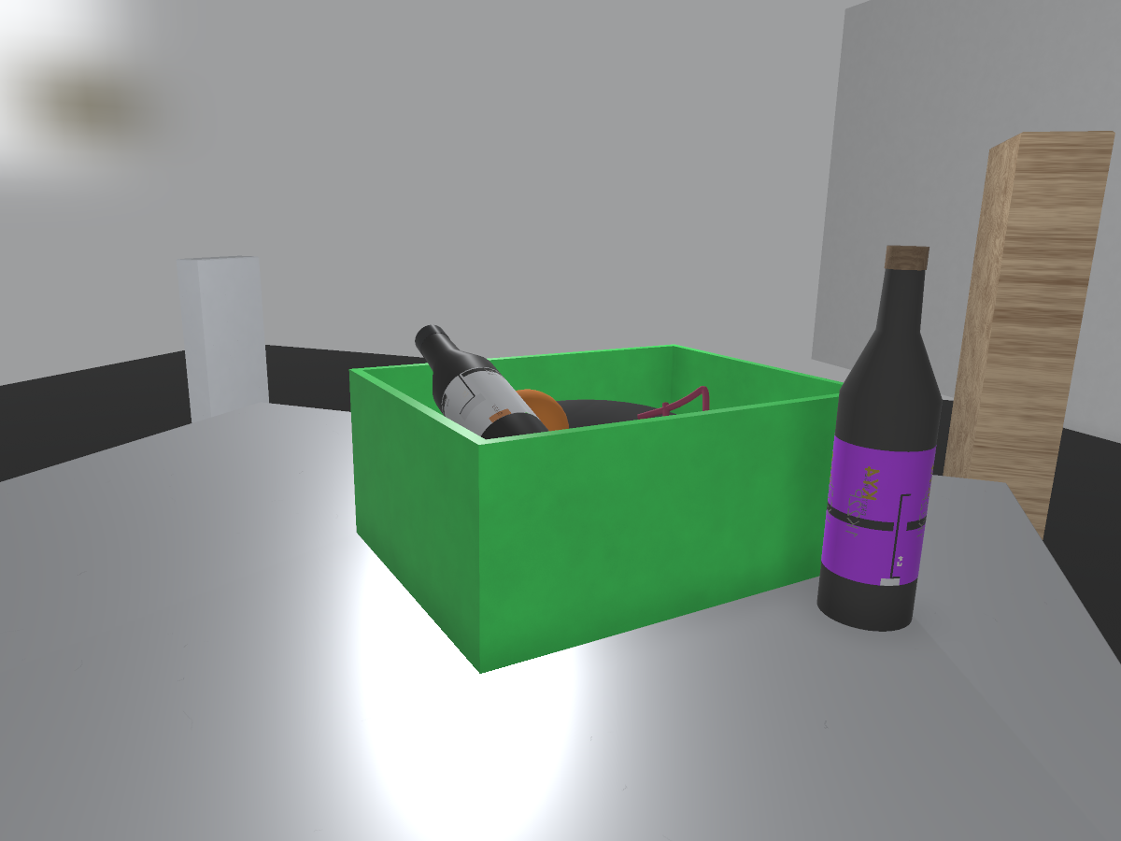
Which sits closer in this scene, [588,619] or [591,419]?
[588,619]

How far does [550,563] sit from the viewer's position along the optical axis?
1.913 feet

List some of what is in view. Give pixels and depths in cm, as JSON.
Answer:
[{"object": "bottle", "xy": [883, 462], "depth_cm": 61.2}]

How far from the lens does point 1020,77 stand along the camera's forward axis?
14.403 ft

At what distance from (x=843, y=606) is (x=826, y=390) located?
218 millimetres

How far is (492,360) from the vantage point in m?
0.848

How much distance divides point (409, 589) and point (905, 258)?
0.478m

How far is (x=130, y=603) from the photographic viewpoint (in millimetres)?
666

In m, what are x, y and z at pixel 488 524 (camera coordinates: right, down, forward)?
(-0.049, 0.071, 0.549)

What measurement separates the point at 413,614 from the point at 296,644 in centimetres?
9.4

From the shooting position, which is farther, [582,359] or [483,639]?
[582,359]

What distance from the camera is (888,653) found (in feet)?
2.006

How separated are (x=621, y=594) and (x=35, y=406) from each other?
4638 mm

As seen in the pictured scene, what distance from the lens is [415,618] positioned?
2.135ft

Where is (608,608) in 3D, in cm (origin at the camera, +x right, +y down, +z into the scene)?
(3.7, 14.6, 62.1)

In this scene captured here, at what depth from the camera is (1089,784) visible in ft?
1.548

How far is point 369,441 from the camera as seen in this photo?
0.748m

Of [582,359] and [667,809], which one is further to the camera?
[582,359]
